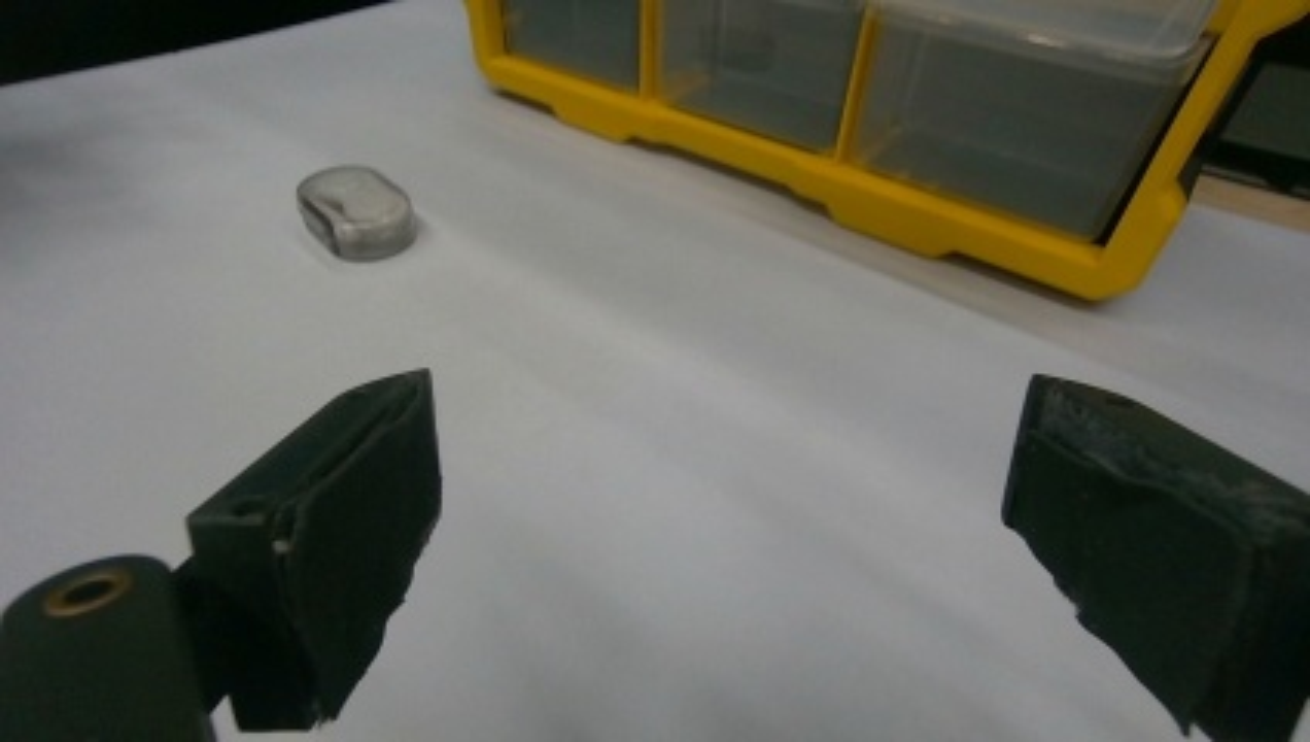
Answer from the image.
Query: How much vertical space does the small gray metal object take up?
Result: 0.7 in
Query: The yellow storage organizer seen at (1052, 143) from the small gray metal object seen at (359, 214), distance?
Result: 11.5 in
